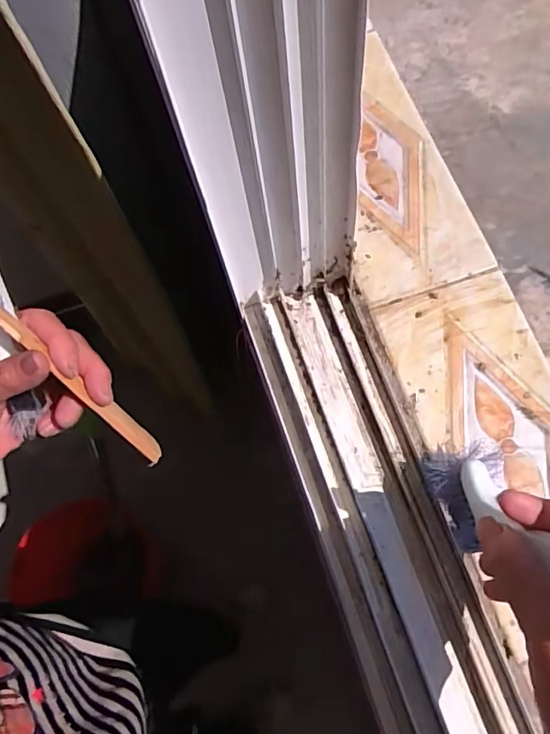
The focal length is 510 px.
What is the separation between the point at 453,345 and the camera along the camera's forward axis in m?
0.340

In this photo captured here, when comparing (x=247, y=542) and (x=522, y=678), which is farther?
(x=247, y=542)

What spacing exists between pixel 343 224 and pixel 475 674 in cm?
26.9

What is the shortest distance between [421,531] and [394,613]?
5.2 centimetres

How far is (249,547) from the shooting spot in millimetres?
1290

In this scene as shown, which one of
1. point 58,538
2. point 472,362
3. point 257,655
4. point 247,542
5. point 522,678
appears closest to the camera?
point 522,678

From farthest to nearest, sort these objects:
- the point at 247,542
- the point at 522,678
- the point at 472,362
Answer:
the point at 247,542
the point at 472,362
the point at 522,678

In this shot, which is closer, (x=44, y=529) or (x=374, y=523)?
(x=374, y=523)

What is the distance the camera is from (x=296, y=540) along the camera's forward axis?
130.1 centimetres

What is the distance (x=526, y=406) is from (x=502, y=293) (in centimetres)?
8.2

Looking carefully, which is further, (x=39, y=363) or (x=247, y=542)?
(x=247, y=542)

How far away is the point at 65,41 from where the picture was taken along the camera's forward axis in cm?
60.1

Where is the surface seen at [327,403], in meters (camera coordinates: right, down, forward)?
(0.034, 0.025, 0.326)

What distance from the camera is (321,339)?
34.9cm

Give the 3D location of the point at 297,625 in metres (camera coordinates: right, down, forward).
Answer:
(0.057, 0.642, 1.191)

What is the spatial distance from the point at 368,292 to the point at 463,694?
0.843ft

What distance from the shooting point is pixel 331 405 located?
1.068 feet

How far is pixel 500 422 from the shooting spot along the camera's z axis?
0.316m

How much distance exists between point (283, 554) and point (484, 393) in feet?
3.518

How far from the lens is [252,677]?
1.135 meters

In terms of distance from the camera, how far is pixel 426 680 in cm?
25.4

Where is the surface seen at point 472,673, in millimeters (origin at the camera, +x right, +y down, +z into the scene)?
(112, 173, 262)

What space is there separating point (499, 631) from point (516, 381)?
154 mm
